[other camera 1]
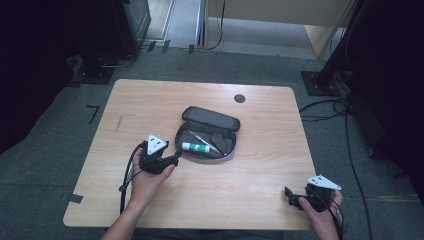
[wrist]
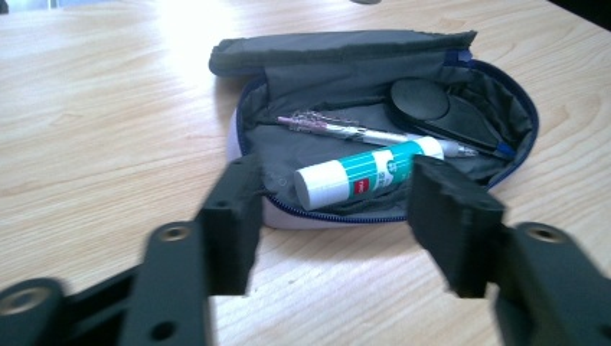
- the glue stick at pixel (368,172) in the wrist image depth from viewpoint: 7.6 inches.
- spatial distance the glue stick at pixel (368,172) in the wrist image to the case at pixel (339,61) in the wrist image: 3.5 inches.
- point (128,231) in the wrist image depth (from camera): 7.3 inches.
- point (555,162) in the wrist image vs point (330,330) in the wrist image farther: Point (555,162) in the wrist image.
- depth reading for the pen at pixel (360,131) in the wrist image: 9.1 inches.
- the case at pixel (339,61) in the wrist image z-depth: 8.9 inches.
